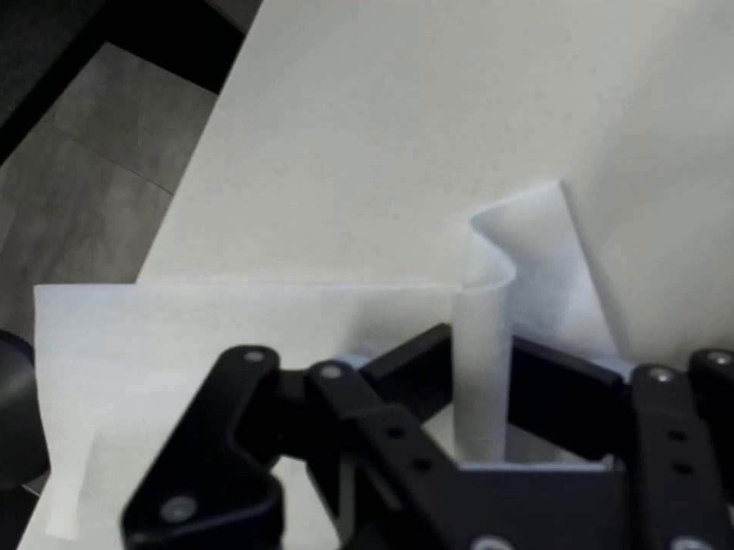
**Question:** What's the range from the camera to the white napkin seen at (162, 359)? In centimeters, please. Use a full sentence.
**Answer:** The distance between the lens and the white napkin seen at (162, 359) is 17.3 centimeters.

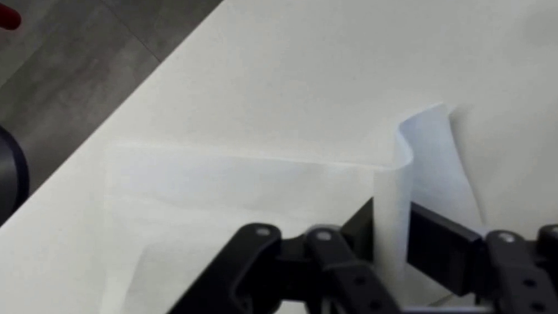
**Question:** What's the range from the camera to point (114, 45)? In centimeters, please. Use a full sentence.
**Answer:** The distance between the lens and point (114, 45) is 118.3 centimeters.

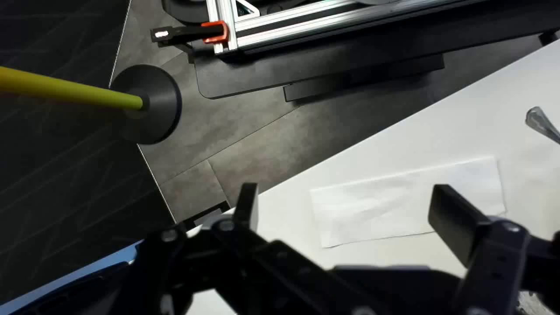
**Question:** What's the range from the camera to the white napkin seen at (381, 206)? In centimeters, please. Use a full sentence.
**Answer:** The distance between the lens and the white napkin seen at (381, 206) is 43.2 centimeters.

